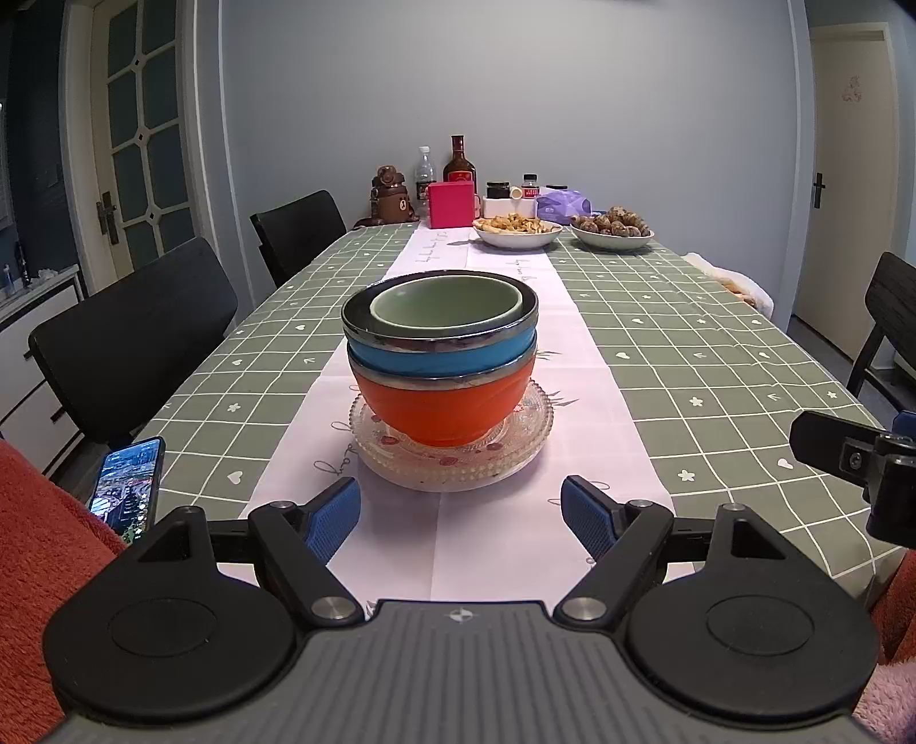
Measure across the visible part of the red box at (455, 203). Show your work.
True size ≈ 11.2 cm
Edge pixels: (429, 205), (474, 203)
Apparent size = sqrt((474 - 429)^2 + (205 - 203)^2) = 45 px
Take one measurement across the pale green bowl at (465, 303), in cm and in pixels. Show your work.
True size ≈ 9.6 cm
Edge pixels: (369, 310), (521, 302)
Apparent size = sqrt((521 - 369)^2 + (310 - 302)^2) = 152 px
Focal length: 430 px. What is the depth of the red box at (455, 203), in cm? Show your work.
Depth = focal length * true size / apparent size = 430 * 11.2 / 45 = 107.0 cm
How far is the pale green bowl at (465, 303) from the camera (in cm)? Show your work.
Depth = focal length * true size / apparent size = 430 * 9.6 / 152 = 27.2 cm
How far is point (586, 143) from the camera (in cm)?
111.5
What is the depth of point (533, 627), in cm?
5.7
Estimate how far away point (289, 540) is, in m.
0.080
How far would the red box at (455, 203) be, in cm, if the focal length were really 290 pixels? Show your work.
Depth = focal length * true size / apparent size = 290 * 11.2 / 45 = 72.2 cm
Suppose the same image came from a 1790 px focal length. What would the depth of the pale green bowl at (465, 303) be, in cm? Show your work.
Depth = focal length * true size / apparent size = 1790 * 9.6 / 152 = 113.1 cm
